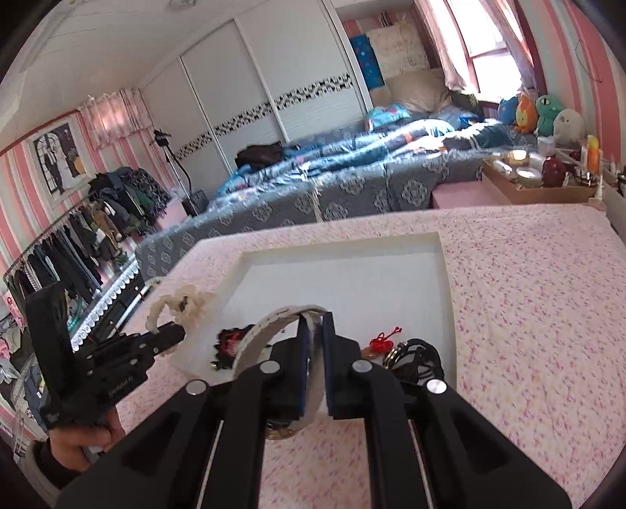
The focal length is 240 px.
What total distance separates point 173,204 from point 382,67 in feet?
9.952

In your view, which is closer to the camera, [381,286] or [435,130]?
[381,286]

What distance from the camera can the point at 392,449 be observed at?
4.3cm

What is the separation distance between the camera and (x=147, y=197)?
2.299 metres

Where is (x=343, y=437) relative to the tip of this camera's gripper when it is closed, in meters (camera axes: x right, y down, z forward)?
(0.025, 0.122, 0.037)

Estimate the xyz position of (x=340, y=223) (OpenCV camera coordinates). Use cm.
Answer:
(5.3, -6.6, 46.6)

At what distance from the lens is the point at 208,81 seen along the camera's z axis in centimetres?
223.4

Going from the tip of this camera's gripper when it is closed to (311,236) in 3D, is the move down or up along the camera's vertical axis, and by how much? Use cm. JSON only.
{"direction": "up", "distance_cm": 7.6}

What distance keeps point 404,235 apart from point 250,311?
24.7cm

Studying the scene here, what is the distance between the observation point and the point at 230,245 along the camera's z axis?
558 mm

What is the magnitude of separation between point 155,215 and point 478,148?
10.060ft

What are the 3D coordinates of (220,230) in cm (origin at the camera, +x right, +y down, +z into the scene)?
(-39.3, -11.5, 96.1)

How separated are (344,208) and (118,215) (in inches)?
97.99

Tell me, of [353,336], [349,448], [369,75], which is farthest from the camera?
[369,75]

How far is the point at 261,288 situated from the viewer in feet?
1.236

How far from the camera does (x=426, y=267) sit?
0.293m

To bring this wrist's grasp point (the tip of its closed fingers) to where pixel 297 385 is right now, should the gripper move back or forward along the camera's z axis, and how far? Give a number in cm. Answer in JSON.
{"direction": "back", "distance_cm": 5.5}

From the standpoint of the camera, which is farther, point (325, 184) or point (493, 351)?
point (325, 184)

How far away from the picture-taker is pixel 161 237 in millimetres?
1115

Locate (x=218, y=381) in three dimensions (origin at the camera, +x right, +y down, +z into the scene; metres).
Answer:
(-0.116, 0.153, 0.251)

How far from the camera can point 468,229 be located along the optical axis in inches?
12.59

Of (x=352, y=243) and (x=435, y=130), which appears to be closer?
(x=352, y=243)

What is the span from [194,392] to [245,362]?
0.220 ft

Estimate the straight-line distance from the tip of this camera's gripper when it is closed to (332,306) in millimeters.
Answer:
174

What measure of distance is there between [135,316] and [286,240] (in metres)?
0.414

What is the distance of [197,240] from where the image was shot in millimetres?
1030

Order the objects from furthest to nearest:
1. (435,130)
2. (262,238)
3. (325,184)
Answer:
(435,130), (325,184), (262,238)
